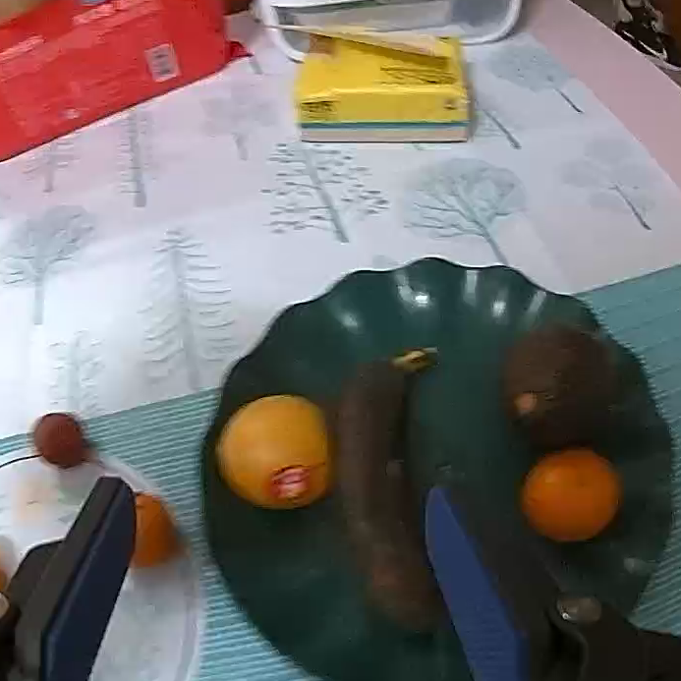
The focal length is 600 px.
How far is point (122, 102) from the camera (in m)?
0.537
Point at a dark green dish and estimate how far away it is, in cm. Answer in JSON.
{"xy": [291, 575], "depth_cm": 26.4}
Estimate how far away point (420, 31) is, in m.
0.514
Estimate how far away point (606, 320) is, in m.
0.323
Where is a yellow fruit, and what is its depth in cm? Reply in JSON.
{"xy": [275, 442], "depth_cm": 26.4}
